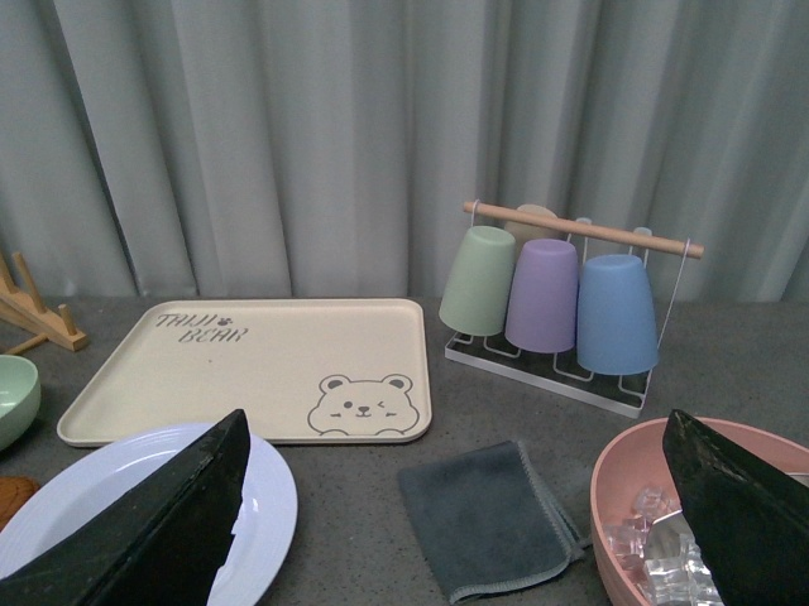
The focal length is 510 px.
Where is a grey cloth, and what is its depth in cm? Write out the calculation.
Pixel: (487, 518)
Endpoints: (419, 542), (557, 501)
Size in the image = √((557 - 419)² + (542 - 501)²) = 144 px
Physical size ≈ 12.2 cm
Depth = focal length × physical size / size in the image = 510 × 12.2 / 144 = 43.2 cm
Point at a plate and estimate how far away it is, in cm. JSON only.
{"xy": [272, 506], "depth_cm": 40.4}
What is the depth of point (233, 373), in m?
0.604
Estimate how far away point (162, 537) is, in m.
0.070
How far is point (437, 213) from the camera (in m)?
0.718
